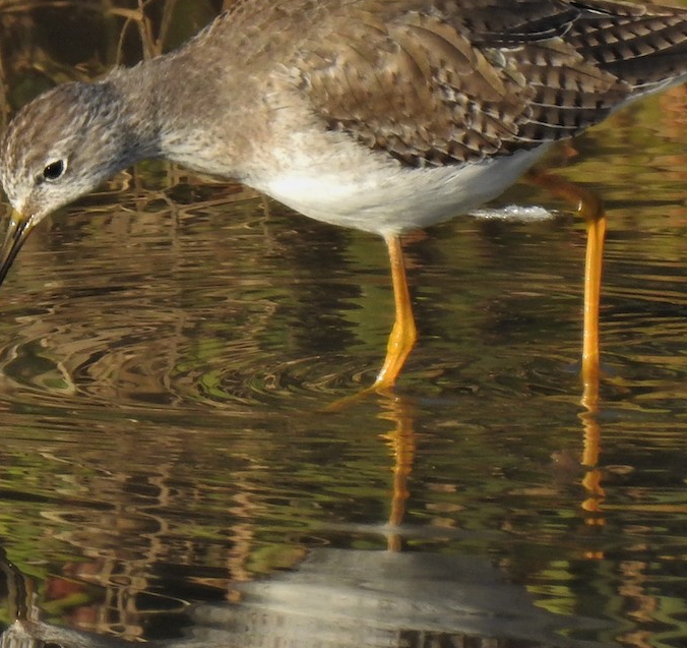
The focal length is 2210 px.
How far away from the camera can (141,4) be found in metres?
10.9

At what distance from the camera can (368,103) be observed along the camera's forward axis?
7198 millimetres

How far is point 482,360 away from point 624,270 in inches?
40.7

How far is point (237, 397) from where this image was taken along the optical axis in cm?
692

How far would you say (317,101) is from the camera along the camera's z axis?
23.4ft

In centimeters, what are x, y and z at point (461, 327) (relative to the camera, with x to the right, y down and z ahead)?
(41, 1, 774)

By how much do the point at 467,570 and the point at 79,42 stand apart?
5304 millimetres

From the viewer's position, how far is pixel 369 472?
20.7 ft

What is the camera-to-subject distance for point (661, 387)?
7.12m

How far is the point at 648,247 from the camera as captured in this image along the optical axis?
834 cm

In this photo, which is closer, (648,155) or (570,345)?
(570,345)

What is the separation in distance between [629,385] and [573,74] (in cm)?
119

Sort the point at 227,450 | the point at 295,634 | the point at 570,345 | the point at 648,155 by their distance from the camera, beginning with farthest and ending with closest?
the point at 648,155 > the point at 570,345 > the point at 227,450 > the point at 295,634

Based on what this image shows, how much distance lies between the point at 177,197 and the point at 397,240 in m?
1.57

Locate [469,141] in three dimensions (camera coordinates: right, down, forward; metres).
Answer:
(0.42, -0.61, 7.41)

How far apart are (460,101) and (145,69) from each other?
3.53 ft

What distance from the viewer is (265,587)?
5500 mm

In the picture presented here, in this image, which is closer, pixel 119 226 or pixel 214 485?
pixel 214 485

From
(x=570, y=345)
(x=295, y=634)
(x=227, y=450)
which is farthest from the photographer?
(x=570, y=345)

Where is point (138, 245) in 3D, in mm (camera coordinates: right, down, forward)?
(-761, -291, 8232)

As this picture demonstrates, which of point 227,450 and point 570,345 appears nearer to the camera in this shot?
point 227,450

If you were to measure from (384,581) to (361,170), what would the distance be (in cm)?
195

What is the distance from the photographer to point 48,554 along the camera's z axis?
18.9 feet
